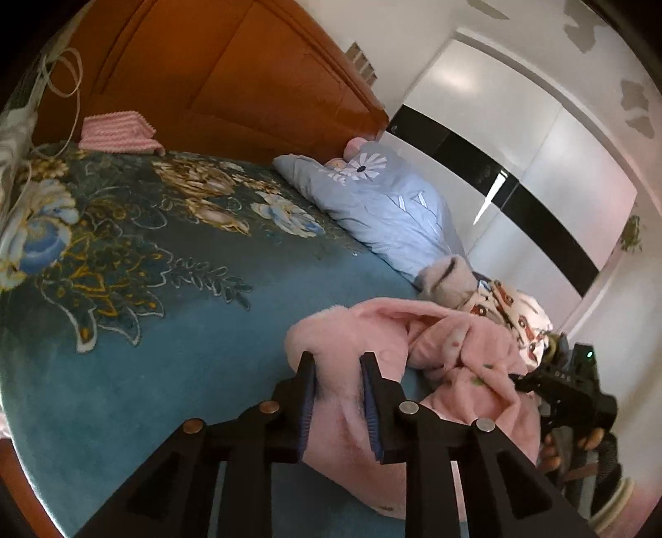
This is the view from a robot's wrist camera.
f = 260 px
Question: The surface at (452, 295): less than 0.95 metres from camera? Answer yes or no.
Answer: Yes

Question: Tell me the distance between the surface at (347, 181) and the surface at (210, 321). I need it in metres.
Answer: 0.82 metres

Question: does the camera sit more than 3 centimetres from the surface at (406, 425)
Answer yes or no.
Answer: Yes

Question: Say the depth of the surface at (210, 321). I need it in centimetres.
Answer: 21 centimetres

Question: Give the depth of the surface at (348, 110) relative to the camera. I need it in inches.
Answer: 39 inches

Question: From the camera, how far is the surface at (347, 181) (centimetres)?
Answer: 89 centimetres

